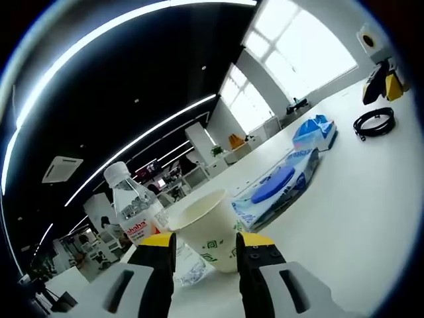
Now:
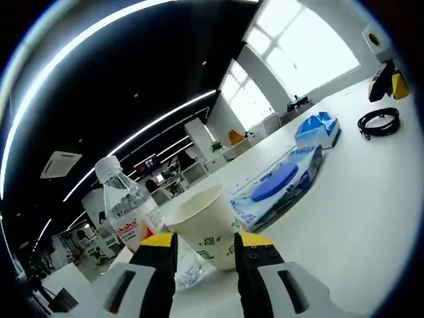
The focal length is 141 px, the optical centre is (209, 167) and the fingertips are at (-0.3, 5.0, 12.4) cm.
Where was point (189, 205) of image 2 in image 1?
[192, 209]
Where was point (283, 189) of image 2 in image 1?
[280, 191]
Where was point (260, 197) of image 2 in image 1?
[259, 199]
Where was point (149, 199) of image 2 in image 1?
[156, 201]
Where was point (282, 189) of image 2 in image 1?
[280, 190]
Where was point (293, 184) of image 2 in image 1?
[290, 186]
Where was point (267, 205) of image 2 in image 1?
[265, 206]
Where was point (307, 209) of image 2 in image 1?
[304, 209]
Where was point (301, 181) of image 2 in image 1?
[298, 183]
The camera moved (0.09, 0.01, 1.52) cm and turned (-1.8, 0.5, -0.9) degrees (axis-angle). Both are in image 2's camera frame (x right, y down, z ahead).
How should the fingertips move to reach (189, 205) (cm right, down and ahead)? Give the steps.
Same point in image 1: (192, 209)
Lens distortion: small
With the camera's turn undone = (192, 209) rotated by (1.8, -0.5, 0.9) degrees = (190, 204)
Disparity in x = 190 - 189 = 1 px, too small to triangulate
Depth ≈ 15.5 cm
Right of the camera ≈ -2.4 cm
Down from the camera ≈ 4.2 cm
From the fingertips = (right, down, depth) - fingertips = (-2.4, 4.2, 15.5) - (-0.3, 5.0, 12.4) = (-2.1, -0.8, 3.1) cm
Between the fingers? no
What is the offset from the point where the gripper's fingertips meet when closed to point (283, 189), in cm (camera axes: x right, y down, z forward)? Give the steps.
Same point in image 1: (280, 191)
Lens distortion: too large to triangulate
Depth ≈ 18.8 cm
Right of the camera ≈ 11.0 cm
Down from the camera ≈ 3.3 cm
From the fingertips = (right, down, depth) - fingertips = (11.0, 3.3, 18.8) - (-0.3, 5.0, 12.4) = (11.3, -1.7, 6.4) cm
Between the fingers? no
